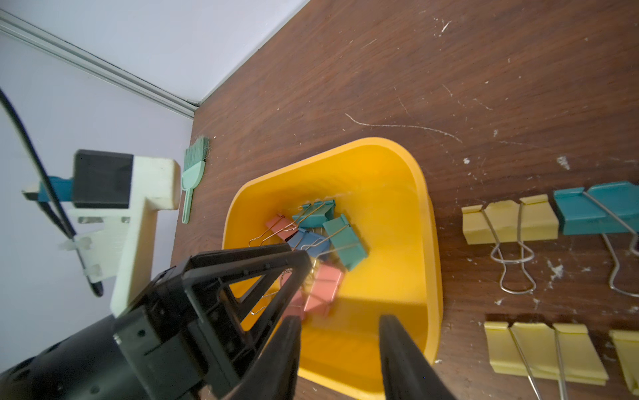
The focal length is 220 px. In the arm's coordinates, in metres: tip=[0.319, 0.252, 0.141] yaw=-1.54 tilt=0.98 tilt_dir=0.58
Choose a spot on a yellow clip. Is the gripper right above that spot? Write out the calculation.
Yellow clip: at (540, 222)
Where the gripper would land: (419, 308)
Error right in the picture ≈ 0.086 m
Error up in the picture ≈ 0.052 m
Picture right, in the arm's axes = (cos(yaw), sin(yaw)) = (cos(-1.54), sin(-1.54)) = (0.031, -1.000)
Picture up, in the arm's axes = (-sin(yaw), cos(yaw)) = (1.000, 0.031)
Move = error right × picture right + error up × picture up = 0.086 × (0.031, -1.000) + 0.052 × (1.000, 0.031) = (0.055, -0.084) m
Target = tip + move = (0.319, 0.252) + (0.055, -0.084) = (0.374, 0.168) m
Length of the move = √(0.055² + (-0.084)²) = 0.100 m
Lined up (within 0.02 m)? 0.100 ≥ 0.02, so no
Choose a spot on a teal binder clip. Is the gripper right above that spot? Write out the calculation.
Teal binder clip: at (351, 252)
Where the gripper would land: (419, 308)
Error right in the picture ≈ -0.056 m
Error up in the picture ≈ 0.045 m
Picture right, in the arm's axes = (cos(yaw), sin(yaw)) = (cos(-1.54), sin(-1.54)) = (0.031, -1.000)
Picture up, in the arm's axes = (-sin(yaw), cos(yaw)) = (1.000, 0.031)
Move = error right × picture right + error up × picture up = -0.056 × (0.031, -1.000) + 0.045 × (1.000, 0.031) = (0.043, 0.057) m
Target = tip + move = (0.319, 0.252) + (0.043, 0.057) = (0.362, 0.309) m
Length of the move = √(0.043² + 0.057²) = 0.071 m
Lined up (within 0.02 m)? 0.071 ≥ 0.02, so no
